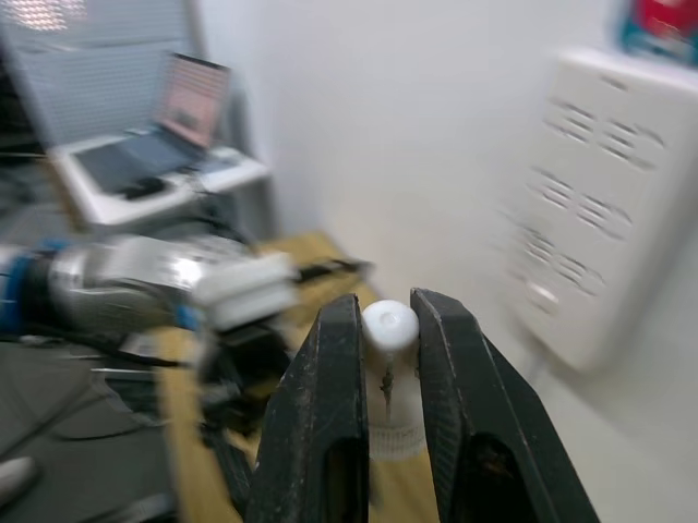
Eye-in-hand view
How much farther from the viewer is the point at (24, 315) than the small white mosquito repellent heater at (389, 328)?
18.3 cm
what is distance of the point at (280, 398) to the camera
6.8 cm
Depth comparison between the point at (594, 157) and the point at (9, 270): which is farther?
The point at (9, 270)
i need the depth for the point at (399, 423)
10.3 cm
Between the small white mosquito repellent heater at (389, 328) and the point at (280, 398), how far is it?
3.2 cm
